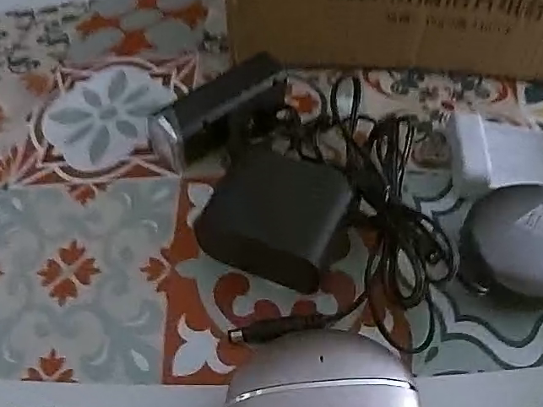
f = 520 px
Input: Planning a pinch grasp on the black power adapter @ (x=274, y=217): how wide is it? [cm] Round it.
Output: Probably around 5 centimeters.
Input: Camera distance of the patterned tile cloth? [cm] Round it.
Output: Approximately 22 centimeters.
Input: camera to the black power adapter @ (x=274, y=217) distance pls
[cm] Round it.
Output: I'd estimate 19 centimeters.
